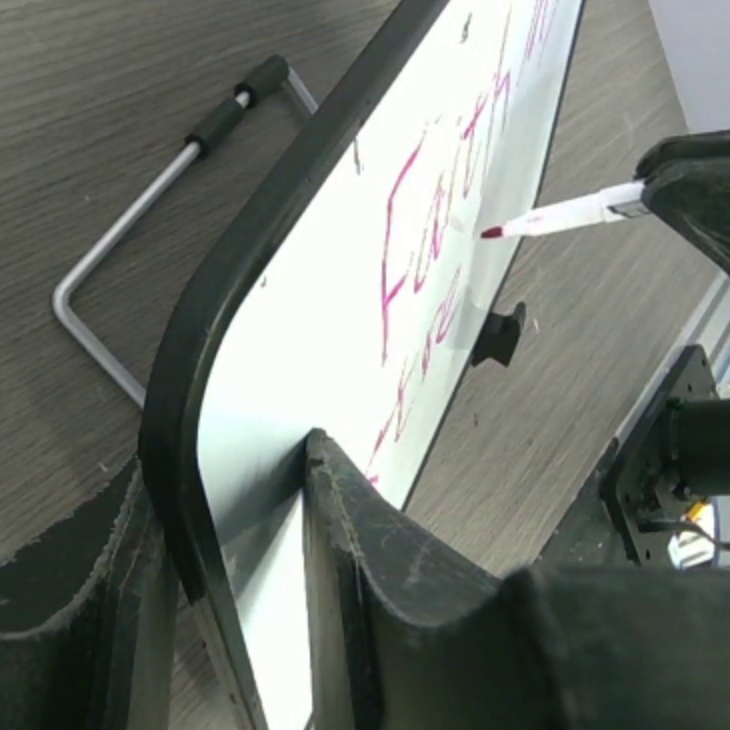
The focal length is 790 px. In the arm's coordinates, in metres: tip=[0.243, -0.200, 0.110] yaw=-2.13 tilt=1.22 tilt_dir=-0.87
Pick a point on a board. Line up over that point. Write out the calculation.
Board: at (331, 313)
Going straight down, the gripper lands at: (17, 481)
Error right in the image ≈ 0.000 m
Error up in the image ≈ 0.022 m
Image right, in the arm's axes = (cos(yaw), sin(yaw)) = (cos(-2.13), sin(-2.13)) = (-0.531, -0.848)
Image up, in the arm's axes = (-sin(yaw), cos(yaw)) = (0.848, -0.531)
Move = error right * image right + error up * image up = 0.000 * (-0.531, -0.848) + 0.022 * (0.848, -0.531) = (0.019, -0.012) m
Goal = tip + move = (0.243, -0.200) + (0.019, -0.012) = (0.262, -0.212) m
Length of the move = sqrt(0.019^2 + (-0.012)^2) = 0.022 m
Lined up before the move (within 0.02 m)? 0.022 >= 0.02, so no
